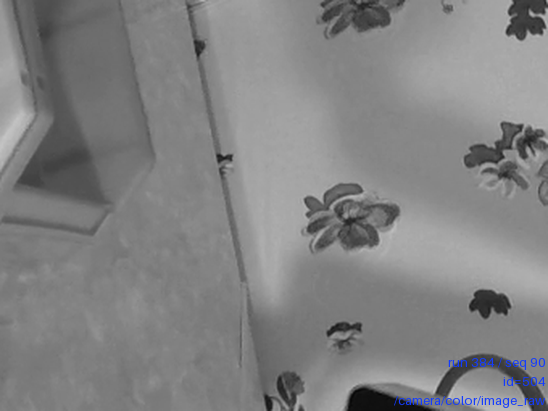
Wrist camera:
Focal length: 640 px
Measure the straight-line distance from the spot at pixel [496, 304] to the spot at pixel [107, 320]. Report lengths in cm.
45.8 cm
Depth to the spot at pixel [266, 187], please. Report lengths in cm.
81.3 cm
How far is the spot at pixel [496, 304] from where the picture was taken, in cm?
71.1 cm
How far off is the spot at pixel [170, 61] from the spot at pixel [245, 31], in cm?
18.7 cm
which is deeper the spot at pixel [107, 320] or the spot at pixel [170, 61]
the spot at pixel [170, 61]
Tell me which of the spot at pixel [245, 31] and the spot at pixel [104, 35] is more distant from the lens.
the spot at pixel [245, 31]
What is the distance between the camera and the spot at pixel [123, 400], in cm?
42.4 cm
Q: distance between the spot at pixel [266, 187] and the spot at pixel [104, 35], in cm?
43.0 cm
